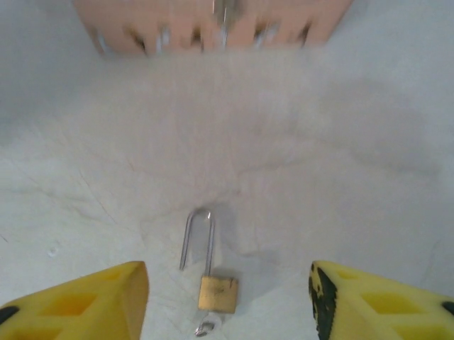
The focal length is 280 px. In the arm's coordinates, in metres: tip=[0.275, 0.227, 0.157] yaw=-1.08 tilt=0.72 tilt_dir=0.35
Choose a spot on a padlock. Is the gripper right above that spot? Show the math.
Padlock: at (218, 294)
Where the gripper would land: (206, 256)
Gap right in the picture ~ 0.009 m
Gap up in the picture ~ -0.028 m
Picture right, in the arm's axes = (cos(yaw), sin(yaw)) = (cos(-1.08), sin(-1.08)) = (0.471, -0.882)
Picture up, in the arm's axes = (-sin(yaw), cos(yaw)) = (0.882, 0.471)
Move = gap right * picture right + gap up * picture up = 0.009 * (0.471, -0.882) + (-0.028) * (0.882, 0.471) = (-0.020, -0.021) m
Goal = tip + move = (0.275, 0.227) + (-0.020, -0.021) = (0.255, 0.206) m
Length of the move = sqrt((-0.020)**2 + (-0.021)**2) = 0.029 m
Lined up (within 0.02 m)? 0.029 >= 0.02, so no
